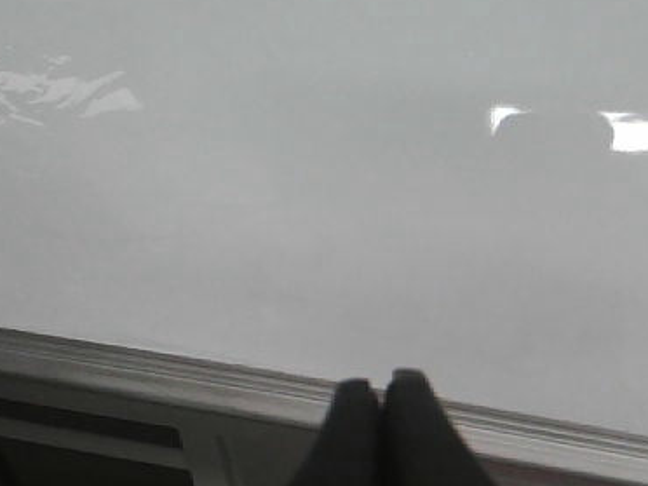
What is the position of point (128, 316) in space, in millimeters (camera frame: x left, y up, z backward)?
(78, -29, -351)

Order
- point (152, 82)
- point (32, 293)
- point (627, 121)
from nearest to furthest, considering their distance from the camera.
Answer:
point (627, 121) < point (152, 82) < point (32, 293)

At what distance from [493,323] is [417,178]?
60mm

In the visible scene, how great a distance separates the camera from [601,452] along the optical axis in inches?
12.08

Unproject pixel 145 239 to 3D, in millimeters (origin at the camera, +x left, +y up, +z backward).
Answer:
(70, 2, -343)

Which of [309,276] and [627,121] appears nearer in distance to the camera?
[627,121]

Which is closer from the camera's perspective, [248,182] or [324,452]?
[324,452]

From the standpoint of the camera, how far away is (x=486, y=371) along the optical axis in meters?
0.32

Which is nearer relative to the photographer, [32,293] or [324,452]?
[324,452]

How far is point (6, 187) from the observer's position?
357mm

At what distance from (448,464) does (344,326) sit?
0.779 feet

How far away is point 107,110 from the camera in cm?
33.9

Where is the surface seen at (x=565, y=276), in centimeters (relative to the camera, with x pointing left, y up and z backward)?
(-8.6, -1.2, -30.0)

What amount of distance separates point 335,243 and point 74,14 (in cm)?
13.5

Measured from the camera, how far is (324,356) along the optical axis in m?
0.33

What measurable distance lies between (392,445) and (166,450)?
38.4 cm

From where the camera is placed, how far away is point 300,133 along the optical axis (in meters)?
0.32

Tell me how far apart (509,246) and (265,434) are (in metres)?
0.13

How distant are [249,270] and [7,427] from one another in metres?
0.23

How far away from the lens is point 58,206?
351 mm

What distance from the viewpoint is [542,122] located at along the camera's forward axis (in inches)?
11.55

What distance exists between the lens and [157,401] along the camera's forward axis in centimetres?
34.8

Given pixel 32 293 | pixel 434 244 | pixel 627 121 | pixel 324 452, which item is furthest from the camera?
pixel 32 293
